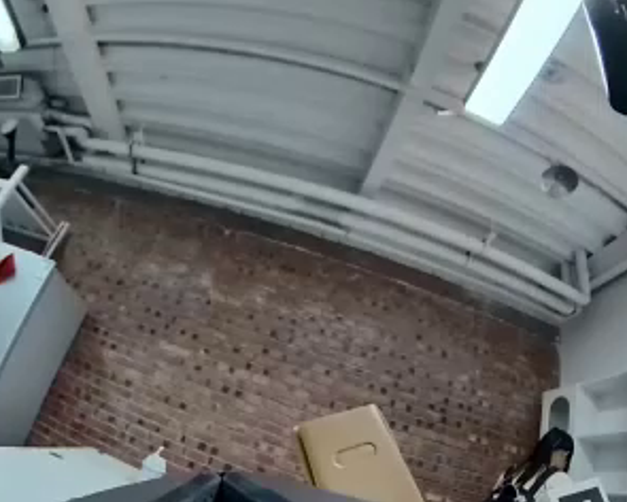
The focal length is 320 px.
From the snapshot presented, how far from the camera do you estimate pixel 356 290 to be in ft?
7.595

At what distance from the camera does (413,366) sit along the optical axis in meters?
2.112

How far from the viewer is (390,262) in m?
2.526

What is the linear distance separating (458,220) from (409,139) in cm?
81.0

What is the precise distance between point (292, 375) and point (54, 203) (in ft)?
7.837

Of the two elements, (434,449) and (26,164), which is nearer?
(434,449)

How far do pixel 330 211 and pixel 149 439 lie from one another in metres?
1.858

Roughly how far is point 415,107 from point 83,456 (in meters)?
2.389

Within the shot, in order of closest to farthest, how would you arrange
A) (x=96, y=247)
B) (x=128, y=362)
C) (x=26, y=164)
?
(x=128, y=362) < (x=96, y=247) < (x=26, y=164)

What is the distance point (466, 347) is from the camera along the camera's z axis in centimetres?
230.0

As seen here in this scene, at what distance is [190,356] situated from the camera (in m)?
1.776

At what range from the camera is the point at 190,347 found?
1807mm

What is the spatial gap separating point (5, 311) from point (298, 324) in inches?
67.49

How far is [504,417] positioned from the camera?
208.9cm

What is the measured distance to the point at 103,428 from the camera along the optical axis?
4.577 ft

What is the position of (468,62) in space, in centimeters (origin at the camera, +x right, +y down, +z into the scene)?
(86.1, -100.7, 166.9)

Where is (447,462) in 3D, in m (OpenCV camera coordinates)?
(0.944, 1.295, 1.824)

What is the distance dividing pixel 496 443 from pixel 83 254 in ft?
10.745

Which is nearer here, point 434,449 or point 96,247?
point 434,449

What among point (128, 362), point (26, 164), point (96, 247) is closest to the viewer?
point (128, 362)

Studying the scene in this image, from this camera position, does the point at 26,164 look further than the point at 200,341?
Yes

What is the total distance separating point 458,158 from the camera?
7.112 feet

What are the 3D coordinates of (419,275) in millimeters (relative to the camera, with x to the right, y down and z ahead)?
(816, 171, 2530)
